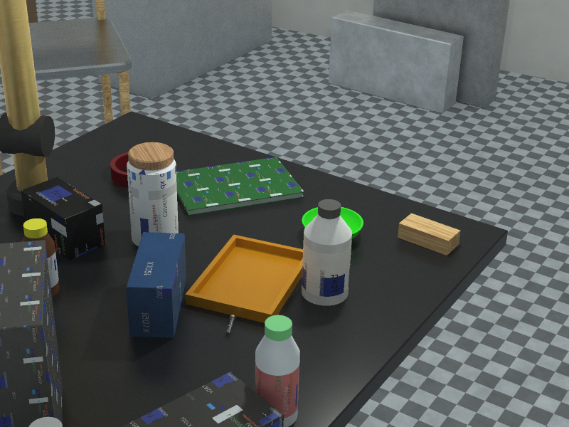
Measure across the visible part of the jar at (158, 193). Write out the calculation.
Real size ≈ 6.9 cm
Edges: (128, 195), (177, 192)
Size in the image = sqrt((177 - 128)^2 + (195 - 192)^2) = 49 px
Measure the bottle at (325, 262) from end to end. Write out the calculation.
Real size ≈ 14.7 cm
Edges: (323, 305), (329, 199)
Size in the image = sqrt((329 - 323)^2 + (305 - 199)^2) = 106 px
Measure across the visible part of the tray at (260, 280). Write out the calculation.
Real size ≈ 12.9 cm
Edges: (206, 267), (294, 288)
Size in the image = sqrt((294 - 206)^2 + (288 - 267)^2) = 90 px
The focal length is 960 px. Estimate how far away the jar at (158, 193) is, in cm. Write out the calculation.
Depth = focal length * real size / size in the image = 960 * 6.9 / 49 = 135.2 cm
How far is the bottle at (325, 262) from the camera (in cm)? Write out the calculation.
Depth = focal length * real size / size in the image = 960 * 14.7 / 106 = 133.1 cm
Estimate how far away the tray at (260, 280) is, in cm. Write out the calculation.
Depth = focal length * real size / size in the image = 960 * 12.9 / 90 = 137.6 cm
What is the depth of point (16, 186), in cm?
150.6
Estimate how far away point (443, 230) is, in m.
1.44
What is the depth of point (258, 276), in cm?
135.9
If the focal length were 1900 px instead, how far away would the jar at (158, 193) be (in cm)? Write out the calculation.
Depth = focal length * real size / size in the image = 1900 * 6.9 / 49 = 267.6 cm
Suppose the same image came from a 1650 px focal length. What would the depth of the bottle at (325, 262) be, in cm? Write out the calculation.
Depth = focal length * real size / size in the image = 1650 * 14.7 / 106 = 228.8 cm
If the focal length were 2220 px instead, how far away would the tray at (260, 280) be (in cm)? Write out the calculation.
Depth = focal length * real size / size in the image = 2220 * 12.9 / 90 = 318.2 cm
